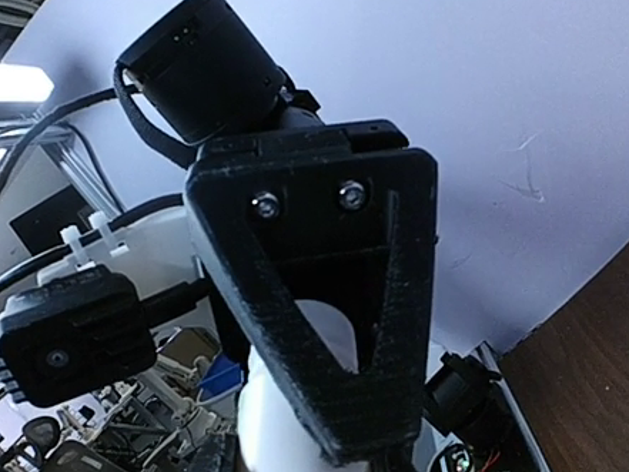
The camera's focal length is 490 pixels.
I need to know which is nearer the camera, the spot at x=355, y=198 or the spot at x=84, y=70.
I'd say the spot at x=355, y=198.
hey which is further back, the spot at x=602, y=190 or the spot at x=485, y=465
The spot at x=602, y=190, by depth.
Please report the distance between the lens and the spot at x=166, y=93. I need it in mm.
About 188 mm.
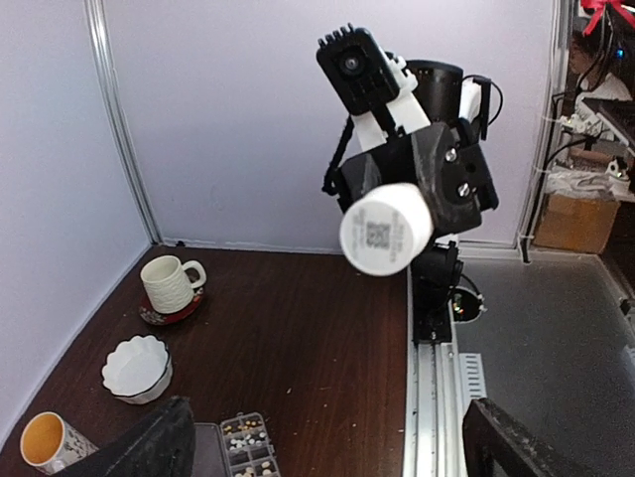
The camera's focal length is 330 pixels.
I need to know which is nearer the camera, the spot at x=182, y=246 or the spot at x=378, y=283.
I'd say the spot at x=378, y=283.
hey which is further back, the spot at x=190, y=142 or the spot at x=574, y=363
The spot at x=190, y=142, by depth.
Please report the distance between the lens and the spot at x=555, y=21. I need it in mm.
About 435 mm.
